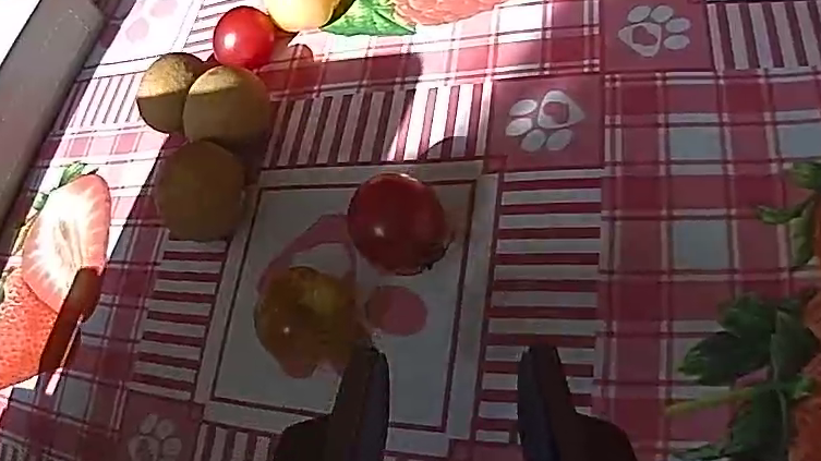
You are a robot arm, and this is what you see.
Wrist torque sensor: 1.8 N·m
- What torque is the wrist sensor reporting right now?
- 1.8 N·m
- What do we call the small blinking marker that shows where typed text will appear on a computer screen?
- The cursor
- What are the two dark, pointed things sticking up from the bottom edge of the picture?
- They look like the fingers of the gripper.
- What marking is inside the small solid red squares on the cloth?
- Each has a pale paw print on it.
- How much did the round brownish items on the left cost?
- The photo can't tell me what they cost.
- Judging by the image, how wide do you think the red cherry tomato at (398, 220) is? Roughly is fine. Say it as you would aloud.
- Two centimetres.
